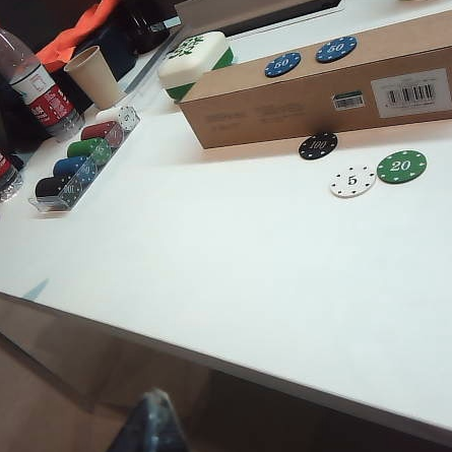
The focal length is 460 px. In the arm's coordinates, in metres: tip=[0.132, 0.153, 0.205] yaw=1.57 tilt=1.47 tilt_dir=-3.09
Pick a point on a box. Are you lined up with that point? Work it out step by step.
Box: pixel (334, 79)
Going straight down, the gripper lands: below the image
Error right in the image ~ 0.079 m
Error up in the image ~ 0.364 m
Image right, in the arm's axes = (cos(yaw), sin(yaw)) = (cos(1.57), sin(1.57)) = (0.001, 1.000)
Image up, in the arm's axes = (-sin(yaw), cos(yaw)) = (-1.000, 0.001)
Move = error right * image right + error up * image up = 0.079 * (0.001, 1.000) + 0.364 * (-1.000, 0.001) = (-0.364, 0.079) m
Target = tip + move = (0.132, 0.153) + (-0.364, 0.079) = (-0.232, 0.232) m
Distance to move = sqrt((-0.364)**2 + 0.079**2) = 0.372 m
Lined up (within 0.02 m)? 0.372 >= 0.02, so no
